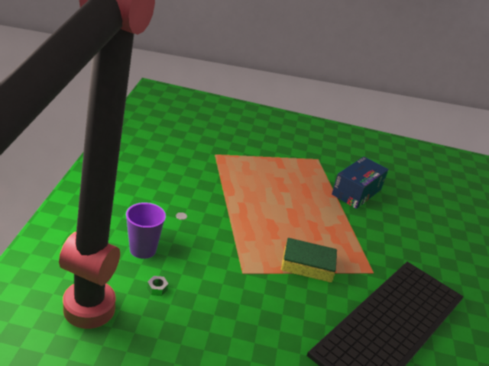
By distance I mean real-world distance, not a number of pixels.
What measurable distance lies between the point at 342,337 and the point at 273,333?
0.393ft

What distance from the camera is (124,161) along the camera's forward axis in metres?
1.366

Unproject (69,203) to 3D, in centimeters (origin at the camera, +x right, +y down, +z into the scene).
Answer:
(-36.7, 4.2, 120.7)

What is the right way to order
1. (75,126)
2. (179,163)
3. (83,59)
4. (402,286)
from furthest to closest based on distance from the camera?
(75,126)
(179,163)
(402,286)
(83,59)

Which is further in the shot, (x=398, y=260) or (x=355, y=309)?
(x=398, y=260)

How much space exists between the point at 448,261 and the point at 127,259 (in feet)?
2.241

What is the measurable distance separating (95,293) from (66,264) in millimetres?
76

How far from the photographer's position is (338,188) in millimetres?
1370

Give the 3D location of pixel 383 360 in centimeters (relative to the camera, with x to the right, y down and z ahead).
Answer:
(23.7, 30.2, 98.1)

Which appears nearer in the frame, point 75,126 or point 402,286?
point 402,286

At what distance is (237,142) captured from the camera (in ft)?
4.987

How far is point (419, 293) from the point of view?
1130 mm

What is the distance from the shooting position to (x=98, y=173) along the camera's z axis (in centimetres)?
81.8

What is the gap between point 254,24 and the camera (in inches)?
156.35

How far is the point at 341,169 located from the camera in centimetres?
149.6

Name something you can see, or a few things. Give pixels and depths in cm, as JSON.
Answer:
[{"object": "nut", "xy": [157, 289], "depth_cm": 102.7}, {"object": "box", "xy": [359, 181], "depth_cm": 133.9}]

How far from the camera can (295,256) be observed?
3.710 ft

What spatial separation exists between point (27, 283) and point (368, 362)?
604 mm
